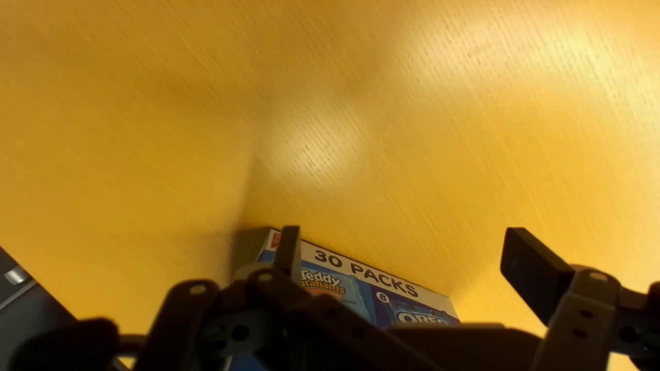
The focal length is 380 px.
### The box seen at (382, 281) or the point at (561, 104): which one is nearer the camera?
The point at (561, 104)

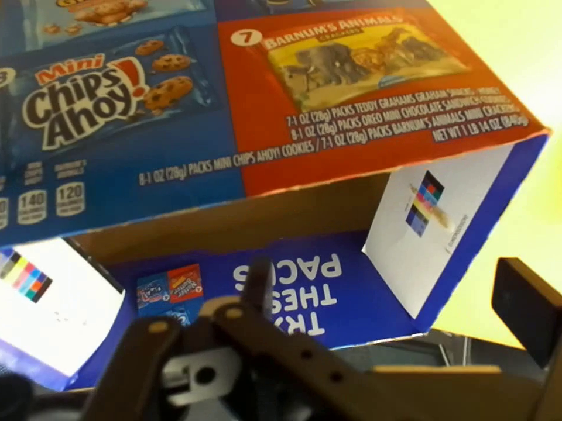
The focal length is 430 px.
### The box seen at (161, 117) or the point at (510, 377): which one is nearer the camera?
The point at (510, 377)

